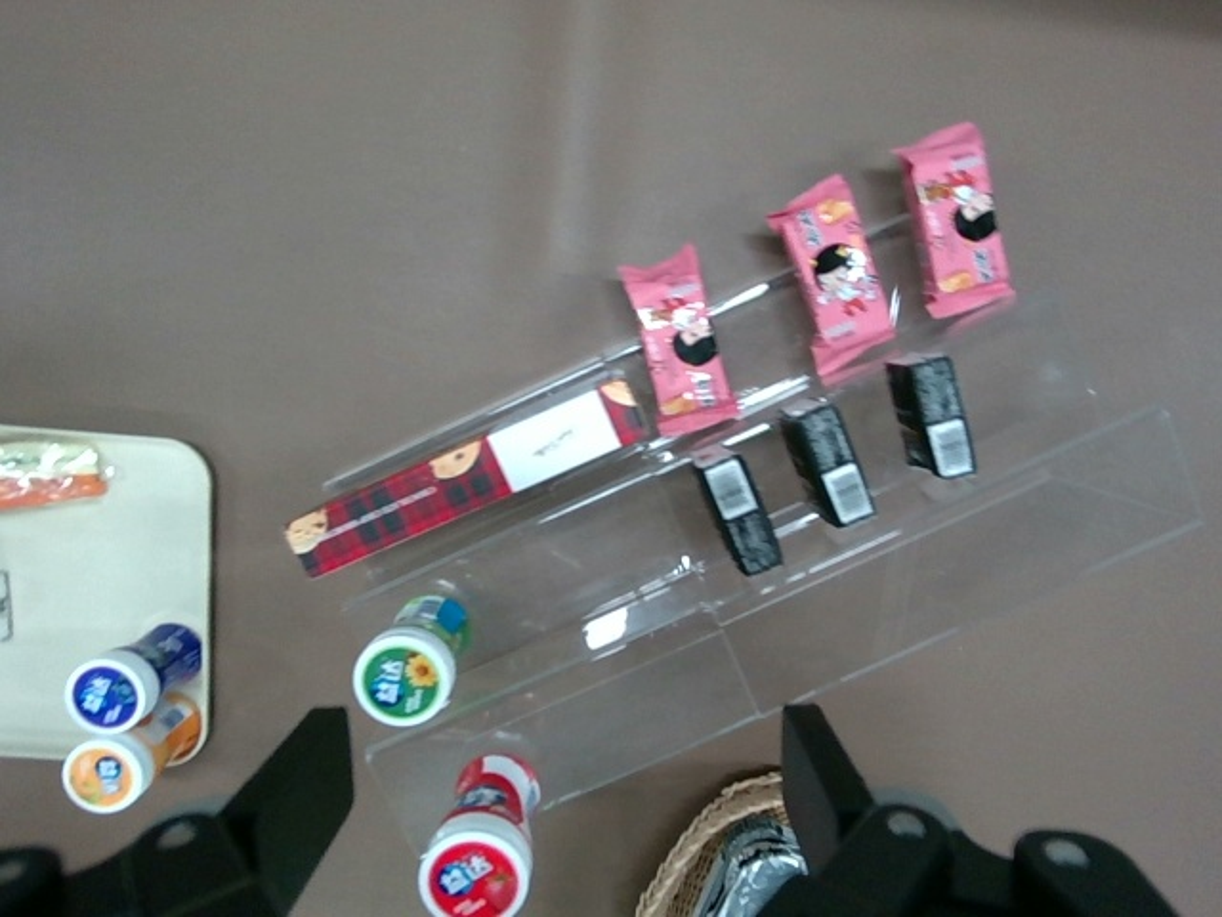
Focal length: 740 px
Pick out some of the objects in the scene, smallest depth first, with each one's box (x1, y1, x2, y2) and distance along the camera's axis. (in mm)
- black small box: [886, 355, 976, 480]; 427 mm
- black small box: [781, 399, 876, 527]; 427 mm
- black small box: [693, 447, 783, 575]; 431 mm
- red plaid box: [284, 378, 647, 577]; 459 mm
- pink snack packet: [894, 122, 1014, 317]; 485 mm
- pink snack packet: [768, 174, 895, 378]; 490 mm
- pink snack packet: [619, 245, 739, 436]; 492 mm
- silver foil packet: [691, 816, 808, 917]; 528 mm
- wicker basket: [636, 772, 789, 917]; 566 mm
- white tray: [0, 424, 212, 758]; 579 mm

